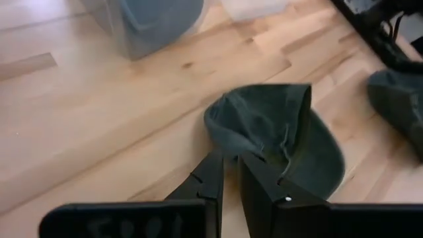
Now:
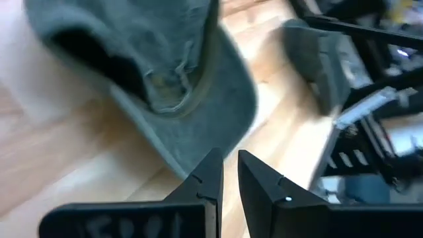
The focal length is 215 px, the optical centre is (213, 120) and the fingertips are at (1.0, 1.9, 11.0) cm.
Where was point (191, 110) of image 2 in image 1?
[291, 173]
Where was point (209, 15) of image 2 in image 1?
[302, 105]
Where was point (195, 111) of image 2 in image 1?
[294, 173]
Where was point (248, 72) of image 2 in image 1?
[334, 141]
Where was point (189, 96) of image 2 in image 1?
[289, 162]
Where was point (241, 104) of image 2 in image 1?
[330, 165]
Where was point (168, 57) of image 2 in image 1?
[273, 135]
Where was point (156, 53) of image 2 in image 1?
[265, 131]
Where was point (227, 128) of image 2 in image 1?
[319, 185]
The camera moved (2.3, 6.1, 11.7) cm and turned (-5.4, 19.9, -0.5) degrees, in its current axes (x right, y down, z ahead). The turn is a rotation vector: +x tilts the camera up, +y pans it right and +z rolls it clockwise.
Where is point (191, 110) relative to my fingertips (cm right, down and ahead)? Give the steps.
In image 1: (291, 173)
Lens distortion: small
With the camera's turn undone = (291, 173) rotated by (5.4, -19.9, 0.5) degrees = (212, 150)
Shift in y = 150 − 110 = 40 px
Pixels from centre = 150 − 120 = 30 px
Depth = (focal length × move down − pixels from centre × move ahead) / shift = (215 × 6.1 − 30 × 11.7) / 40 = (1311.5 − 351) / 40 = 960.5 / 40 = 24.0 cm
Right of the camera = (x − centre x) × depth / focal length = (191 − 213) × 24.0 / 215 = -2.5 cm
Down from the camera = (y − centre y) × depth / focal length = (110 − 120) × 24.0 / 215 = -1.1 cm
Offset = (right, down, depth) − fingertips = (-2.5, -1.1, 24.0) − (1.0, 1.9, 11.0) = (-3.5, -3.0, 13.0) cm
Would closing now pinch that exact spot? no
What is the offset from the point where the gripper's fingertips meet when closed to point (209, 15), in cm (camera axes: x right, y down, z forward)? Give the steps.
In image 1: (302, 105)
Lens distortion: small
With the camera's turn undone = (302, 105) rotated by (5.4, -19.9, 0.5) degrees = (223, 87)
Shift in y = 87 − 15 = 72 px
Pixels from centre = 87 − 120 = -33 px
Depth = (focal length × move down − pixels from centre × move ahead) / shift = (215 × 6.1 − (-33) × 11.7) / 72 = (1311.5 − (-386.1)) / 72 = 1697.6 / 72 = 23.6 cm
Right of the camera = (x − centre x) × depth / focal length = (209 − 213) × 23.6 / 215 = -0.4 cm
Down from the camera = (y − centre y) × depth / focal length = (15 − 120) × 23.6 / 215 = -11.5 cm
Offset = (right, down, depth) − fingertips = (-0.4, -11.5, 23.6) − (1.0, 1.9, 11.0) = (-1.4, -13.4, 12.6) cm
Would closing now pinch that exact spot? no
